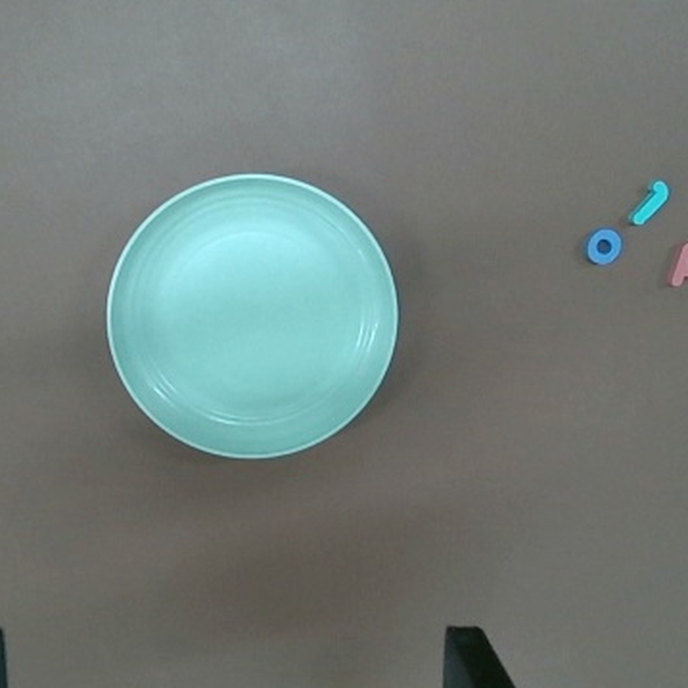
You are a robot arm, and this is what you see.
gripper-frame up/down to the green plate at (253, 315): 6.4 cm up
